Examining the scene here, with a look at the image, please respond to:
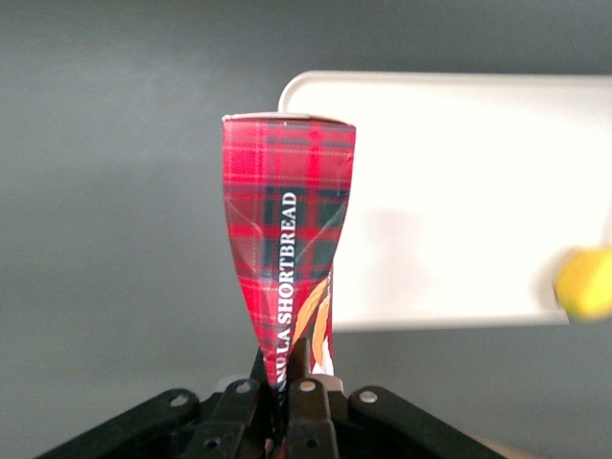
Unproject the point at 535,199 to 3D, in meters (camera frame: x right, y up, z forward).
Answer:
(0.248, 0.039, 0.404)

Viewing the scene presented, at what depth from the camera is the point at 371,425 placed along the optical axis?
0.303 ft

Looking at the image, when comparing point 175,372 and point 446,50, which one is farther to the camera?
point 175,372

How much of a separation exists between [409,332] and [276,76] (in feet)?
1.021

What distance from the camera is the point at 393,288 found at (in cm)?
41.2

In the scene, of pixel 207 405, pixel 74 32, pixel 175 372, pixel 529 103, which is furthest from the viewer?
pixel 175 372

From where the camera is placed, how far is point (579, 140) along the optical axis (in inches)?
15.46

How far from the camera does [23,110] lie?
34.1 cm

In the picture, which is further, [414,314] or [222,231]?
[414,314]

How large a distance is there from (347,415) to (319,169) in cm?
6.7

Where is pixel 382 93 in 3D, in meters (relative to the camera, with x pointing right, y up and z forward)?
(0.072, 0.140, 0.366)

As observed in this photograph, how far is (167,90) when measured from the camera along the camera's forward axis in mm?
349

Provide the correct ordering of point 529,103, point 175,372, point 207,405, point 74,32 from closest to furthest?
point 207,405, point 74,32, point 529,103, point 175,372

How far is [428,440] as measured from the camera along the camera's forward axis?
0.083 m

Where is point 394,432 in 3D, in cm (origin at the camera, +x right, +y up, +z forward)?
(2.0, -4.7, 8.8)

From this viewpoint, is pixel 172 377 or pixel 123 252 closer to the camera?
pixel 123 252

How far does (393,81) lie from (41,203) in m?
0.365

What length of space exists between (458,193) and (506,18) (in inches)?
6.84

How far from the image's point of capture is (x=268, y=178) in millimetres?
103

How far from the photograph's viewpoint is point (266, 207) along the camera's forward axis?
0.105m

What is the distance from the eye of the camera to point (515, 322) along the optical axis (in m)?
0.437

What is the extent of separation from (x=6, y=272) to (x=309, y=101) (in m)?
0.350

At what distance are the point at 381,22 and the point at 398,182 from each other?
15.3 cm
